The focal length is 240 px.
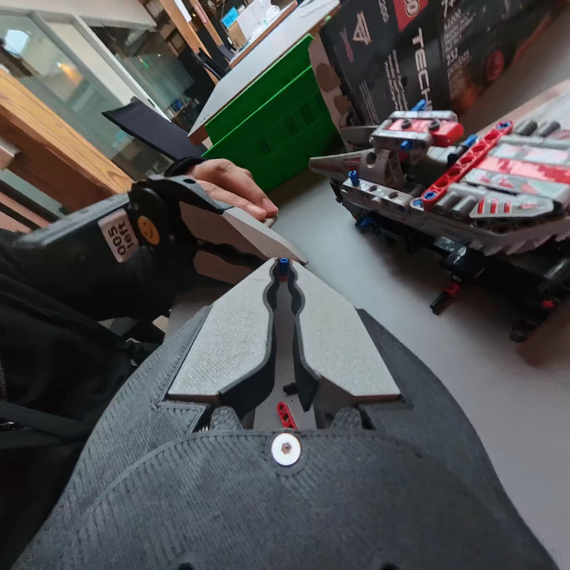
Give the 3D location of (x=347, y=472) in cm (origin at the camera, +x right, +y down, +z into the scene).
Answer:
(1.2, 3.6, 4.6)

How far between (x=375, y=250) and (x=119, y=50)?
6.326 m

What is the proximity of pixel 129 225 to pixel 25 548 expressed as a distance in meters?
0.295

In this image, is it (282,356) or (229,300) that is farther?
(282,356)

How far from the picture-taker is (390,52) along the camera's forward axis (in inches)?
6.98

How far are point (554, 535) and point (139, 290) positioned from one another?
0.440 m

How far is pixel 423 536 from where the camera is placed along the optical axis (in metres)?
0.039

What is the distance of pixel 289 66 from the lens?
413 millimetres

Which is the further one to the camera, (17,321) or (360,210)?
(17,321)

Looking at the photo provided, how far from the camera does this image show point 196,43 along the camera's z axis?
12.234 ft

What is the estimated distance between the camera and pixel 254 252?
162mm

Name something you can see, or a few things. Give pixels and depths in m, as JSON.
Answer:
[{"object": "small blue pin", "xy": [283, 262], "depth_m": 0.136}, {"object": "green bin", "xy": [277, 123], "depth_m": 0.311}]

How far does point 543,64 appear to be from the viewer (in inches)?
8.53

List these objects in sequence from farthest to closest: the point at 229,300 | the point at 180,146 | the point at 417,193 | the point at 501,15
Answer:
the point at 180,146 > the point at 501,15 > the point at 417,193 > the point at 229,300

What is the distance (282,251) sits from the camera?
158 mm

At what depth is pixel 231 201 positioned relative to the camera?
0.183 m

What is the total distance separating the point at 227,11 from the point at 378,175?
7.116 meters

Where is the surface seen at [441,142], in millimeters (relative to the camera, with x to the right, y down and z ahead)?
(75, -69, 115)
